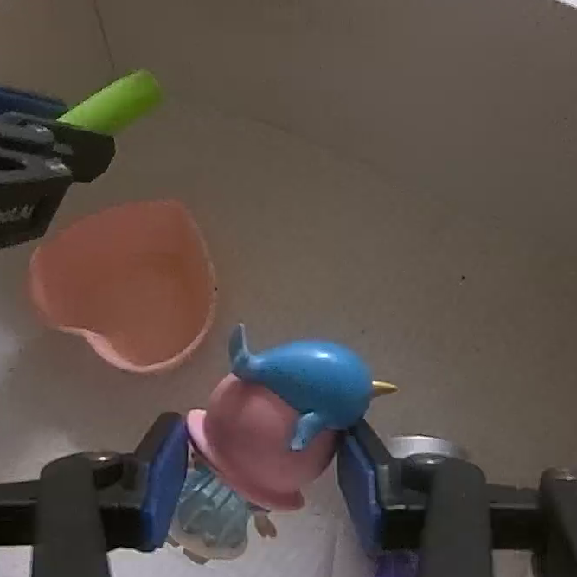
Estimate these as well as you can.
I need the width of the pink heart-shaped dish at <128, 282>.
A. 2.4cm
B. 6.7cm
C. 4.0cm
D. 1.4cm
B
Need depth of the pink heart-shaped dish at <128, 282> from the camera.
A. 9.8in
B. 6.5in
A
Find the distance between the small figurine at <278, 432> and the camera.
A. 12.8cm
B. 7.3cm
A
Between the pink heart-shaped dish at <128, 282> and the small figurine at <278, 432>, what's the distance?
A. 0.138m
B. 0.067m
A
